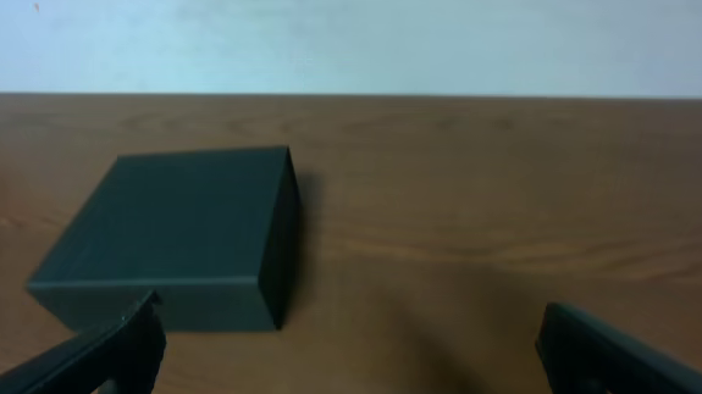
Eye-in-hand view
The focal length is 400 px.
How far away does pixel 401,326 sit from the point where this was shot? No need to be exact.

36 cm

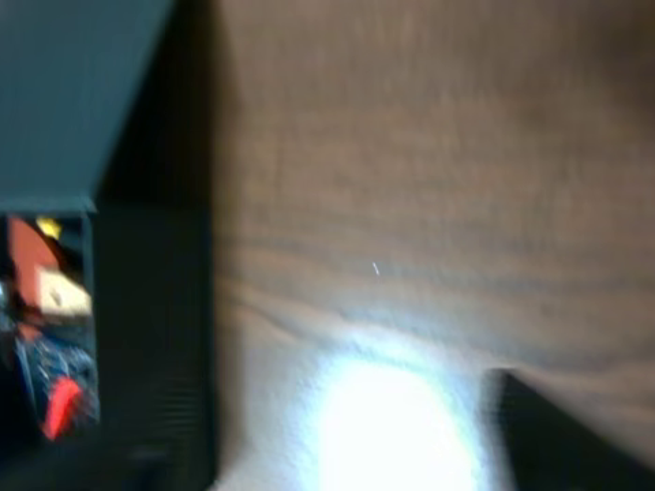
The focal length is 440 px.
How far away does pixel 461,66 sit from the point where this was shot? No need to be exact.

21 cm

